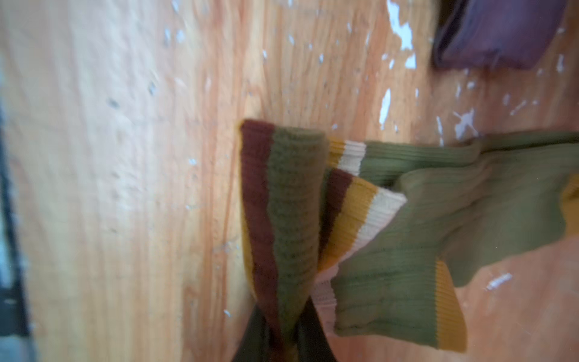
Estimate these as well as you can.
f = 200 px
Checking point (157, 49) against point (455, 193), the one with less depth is point (157, 49).
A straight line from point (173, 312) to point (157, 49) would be 10 centimeters long.
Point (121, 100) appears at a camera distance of 7 centimeters.
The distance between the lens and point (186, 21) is 7 centimeters.
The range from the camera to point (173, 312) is 9 centimeters.
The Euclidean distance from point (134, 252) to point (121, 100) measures 5 centimeters.
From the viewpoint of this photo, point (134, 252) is 8 centimeters away.
